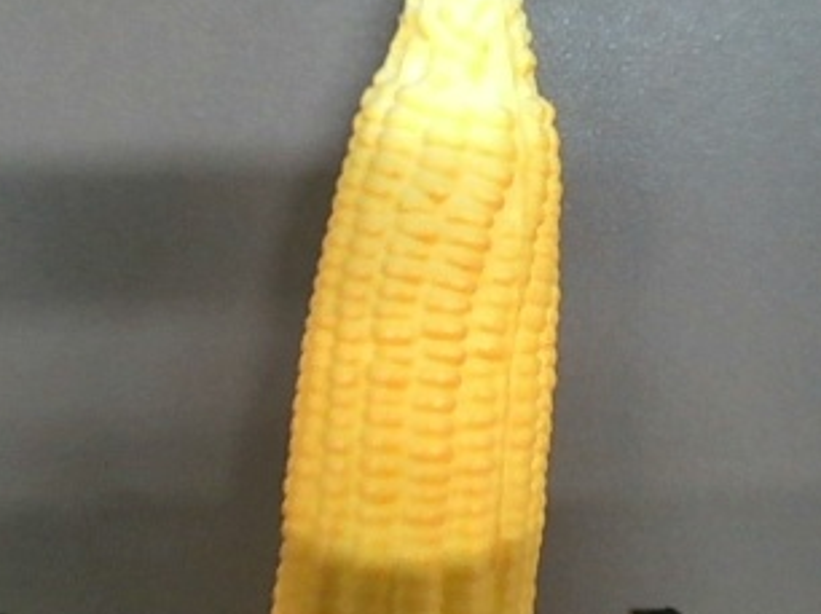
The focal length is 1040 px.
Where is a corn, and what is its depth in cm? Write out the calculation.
Pixel: (425, 379)
Opposite edges: (297, 392), (550, 417)
Apparent span = √((550 - 297)² + (417 - 392)²) = 254 px
Physical span ≈ 4.4 cm
Depth = focal length · physical span / apparent span = 1040 · 4.4 / 254 = 18.0 cm
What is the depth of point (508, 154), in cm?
16.9
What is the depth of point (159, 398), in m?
0.217
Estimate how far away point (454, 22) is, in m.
0.175
